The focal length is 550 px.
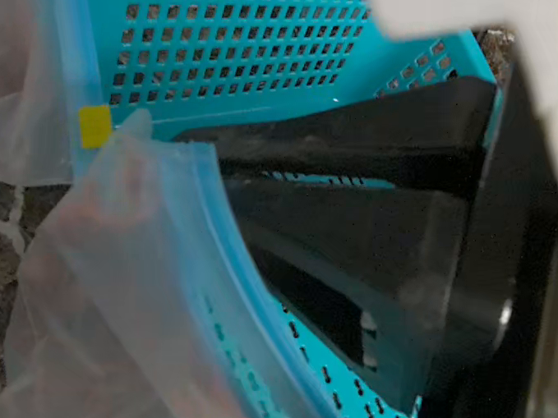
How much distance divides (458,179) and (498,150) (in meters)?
0.012

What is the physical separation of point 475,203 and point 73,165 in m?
0.142

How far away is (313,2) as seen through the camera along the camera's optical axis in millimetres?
329

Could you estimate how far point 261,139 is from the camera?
12.6cm

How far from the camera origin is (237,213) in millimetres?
115

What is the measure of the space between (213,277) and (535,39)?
0.073 m

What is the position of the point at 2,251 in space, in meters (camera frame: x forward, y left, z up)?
(0.283, 0.127, -0.019)

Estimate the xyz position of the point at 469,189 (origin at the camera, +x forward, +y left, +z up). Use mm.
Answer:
(103, -37, 4)

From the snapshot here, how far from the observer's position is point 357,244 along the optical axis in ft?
0.319

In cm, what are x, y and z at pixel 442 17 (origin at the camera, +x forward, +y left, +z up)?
(4.6, -1.4, 1.5)

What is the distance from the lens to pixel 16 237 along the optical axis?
0.288 m

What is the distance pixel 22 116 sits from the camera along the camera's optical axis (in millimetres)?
199

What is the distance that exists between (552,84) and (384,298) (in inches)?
2.03

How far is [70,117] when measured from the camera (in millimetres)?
195

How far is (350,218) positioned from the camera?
3.98 inches

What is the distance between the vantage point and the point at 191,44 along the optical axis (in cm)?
31.0
